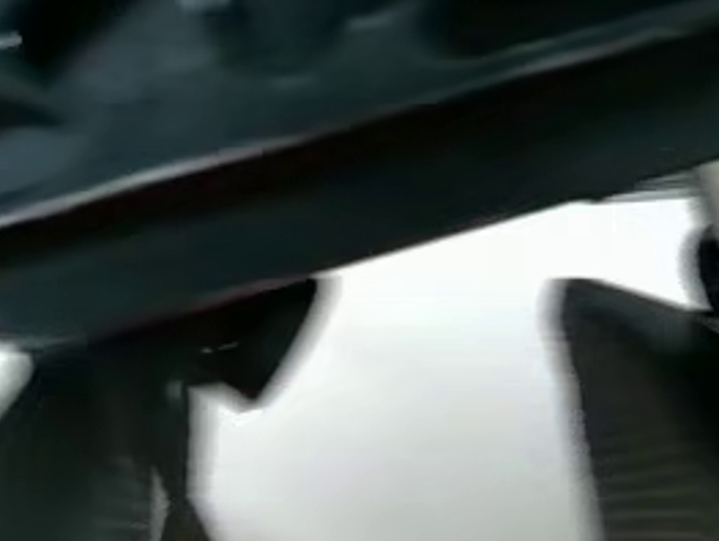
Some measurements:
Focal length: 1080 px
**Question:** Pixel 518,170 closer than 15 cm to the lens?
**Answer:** yes

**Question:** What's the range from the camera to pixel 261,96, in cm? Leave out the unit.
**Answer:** 6

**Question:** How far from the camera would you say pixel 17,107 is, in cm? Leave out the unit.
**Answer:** 6

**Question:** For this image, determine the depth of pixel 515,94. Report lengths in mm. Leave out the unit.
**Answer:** 62

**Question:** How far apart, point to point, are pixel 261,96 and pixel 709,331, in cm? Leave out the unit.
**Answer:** 5

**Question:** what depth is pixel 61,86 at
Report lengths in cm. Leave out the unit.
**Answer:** 6

